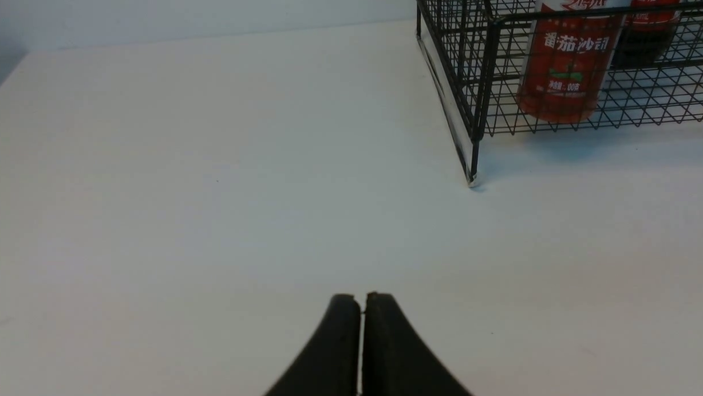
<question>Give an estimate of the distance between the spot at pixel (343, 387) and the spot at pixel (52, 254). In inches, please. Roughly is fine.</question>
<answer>about 12 inches</answer>
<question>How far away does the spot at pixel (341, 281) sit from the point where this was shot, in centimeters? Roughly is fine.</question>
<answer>about 31 centimeters</answer>
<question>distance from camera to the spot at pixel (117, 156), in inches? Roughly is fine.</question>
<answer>about 16 inches</answer>
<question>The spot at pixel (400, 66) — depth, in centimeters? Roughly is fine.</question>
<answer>about 50 centimeters</answer>
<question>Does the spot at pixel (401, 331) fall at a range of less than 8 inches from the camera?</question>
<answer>yes</answer>
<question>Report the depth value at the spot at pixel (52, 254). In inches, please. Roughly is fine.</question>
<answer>about 13 inches</answer>
